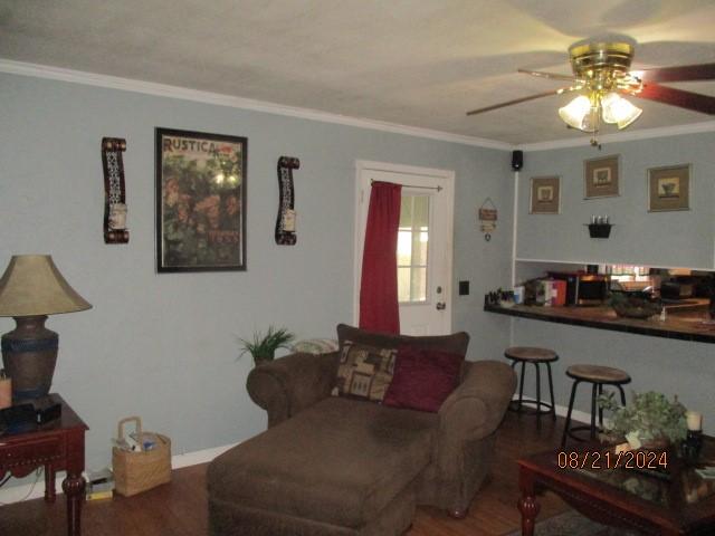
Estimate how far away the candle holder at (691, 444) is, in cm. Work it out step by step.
Edge pixels: (699, 430), (691, 463)
Physical size ≈ 15.3 cm
Size in pixels = √((699 - 691)² + (463 - 430)²) = 34 px
Focal length ≈ 580 px
Depth = focal length · physical size / size in pixels = 580 · 15.3 / 34 = 261.0 cm
